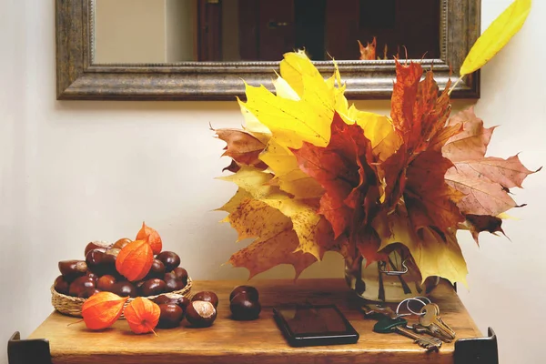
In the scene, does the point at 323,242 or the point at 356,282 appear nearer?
the point at 323,242

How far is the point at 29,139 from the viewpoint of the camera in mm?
1259

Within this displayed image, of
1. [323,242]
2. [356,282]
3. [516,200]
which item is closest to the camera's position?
[323,242]

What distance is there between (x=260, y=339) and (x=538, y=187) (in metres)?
0.71

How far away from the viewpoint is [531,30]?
1.22 meters

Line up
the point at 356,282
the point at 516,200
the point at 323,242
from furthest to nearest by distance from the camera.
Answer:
the point at 516,200 > the point at 356,282 > the point at 323,242

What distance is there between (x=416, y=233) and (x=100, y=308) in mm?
497

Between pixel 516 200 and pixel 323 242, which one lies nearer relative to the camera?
pixel 323 242

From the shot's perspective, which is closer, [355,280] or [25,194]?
[355,280]

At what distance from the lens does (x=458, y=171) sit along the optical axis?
93 centimetres

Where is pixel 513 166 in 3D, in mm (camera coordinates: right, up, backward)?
(380, 24, -928)

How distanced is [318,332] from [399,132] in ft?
1.04

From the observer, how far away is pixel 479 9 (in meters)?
1.20

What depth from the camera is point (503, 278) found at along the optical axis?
4.13 feet

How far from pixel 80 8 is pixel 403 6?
0.67 meters

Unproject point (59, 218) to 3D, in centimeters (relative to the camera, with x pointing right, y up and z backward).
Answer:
(-46, -8, -127)

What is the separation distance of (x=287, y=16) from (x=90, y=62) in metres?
0.42

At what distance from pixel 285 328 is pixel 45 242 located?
64 centimetres

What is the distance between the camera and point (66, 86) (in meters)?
1.23

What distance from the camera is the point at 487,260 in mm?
1260

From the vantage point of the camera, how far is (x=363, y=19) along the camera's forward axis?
121 centimetres

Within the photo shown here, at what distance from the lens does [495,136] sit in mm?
1238

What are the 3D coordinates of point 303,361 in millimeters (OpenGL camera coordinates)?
(43, -256, -836)
